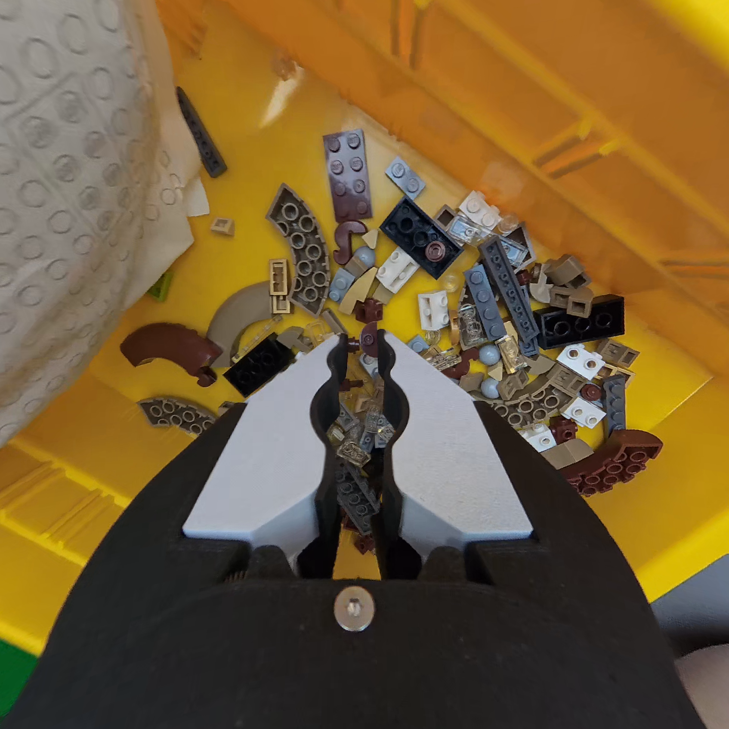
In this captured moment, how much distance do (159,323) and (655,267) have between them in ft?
0.65

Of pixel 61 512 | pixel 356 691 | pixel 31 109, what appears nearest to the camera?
pixel 356 691

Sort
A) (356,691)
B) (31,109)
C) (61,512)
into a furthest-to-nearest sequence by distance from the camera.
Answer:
1. (61,512)
2. (31,109)
3. (356,691)

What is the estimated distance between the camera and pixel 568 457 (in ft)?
0.53

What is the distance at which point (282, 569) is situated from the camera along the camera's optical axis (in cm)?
5.7

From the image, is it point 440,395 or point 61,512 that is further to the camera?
point 61,512

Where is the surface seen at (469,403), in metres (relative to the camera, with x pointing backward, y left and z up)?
(-0.095, -0.029, -0.011)

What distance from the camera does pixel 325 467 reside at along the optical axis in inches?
3.02

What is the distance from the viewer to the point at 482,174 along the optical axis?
0.395 ft

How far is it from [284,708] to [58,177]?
10.8cm

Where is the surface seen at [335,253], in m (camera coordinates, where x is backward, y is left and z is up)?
(-0.151, 0.013, 0.048)

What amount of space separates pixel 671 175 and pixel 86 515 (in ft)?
0.71

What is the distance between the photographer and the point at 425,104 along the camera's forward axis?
104mm

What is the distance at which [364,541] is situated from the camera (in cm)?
19.8

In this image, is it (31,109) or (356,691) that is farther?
(31,109)

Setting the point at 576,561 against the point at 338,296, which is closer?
the point at 576,561

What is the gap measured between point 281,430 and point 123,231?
0.263 feet

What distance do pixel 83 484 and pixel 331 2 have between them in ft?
0.63

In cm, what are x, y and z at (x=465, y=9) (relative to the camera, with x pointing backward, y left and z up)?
(-6.5, -1.9, 6.6)

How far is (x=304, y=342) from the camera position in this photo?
6.51 inches

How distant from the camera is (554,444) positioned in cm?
16.6

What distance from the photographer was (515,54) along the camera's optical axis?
0.07 m

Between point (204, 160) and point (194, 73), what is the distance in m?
0.03
